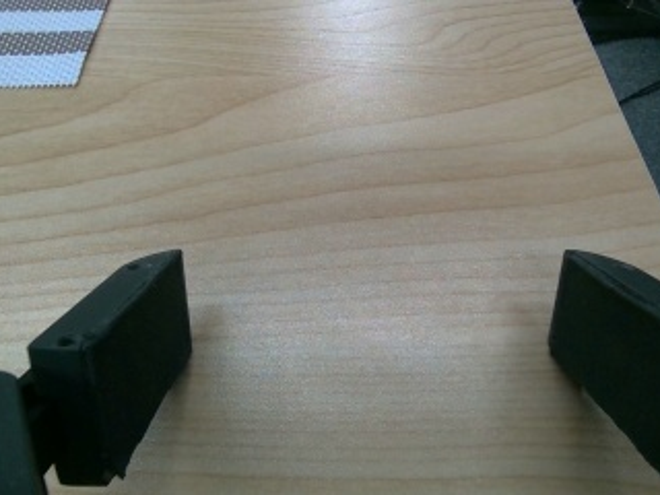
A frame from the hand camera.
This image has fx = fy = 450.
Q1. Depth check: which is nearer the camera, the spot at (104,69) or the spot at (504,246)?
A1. The spot at (504,246) is closest.

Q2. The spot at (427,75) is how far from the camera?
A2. Close to 0.14 meters.

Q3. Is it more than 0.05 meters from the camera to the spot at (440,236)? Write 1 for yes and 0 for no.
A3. 1

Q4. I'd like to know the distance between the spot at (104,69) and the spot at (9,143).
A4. Estimated: 0.04 meters.

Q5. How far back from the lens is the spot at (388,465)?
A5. Roughly 0.09 meters.

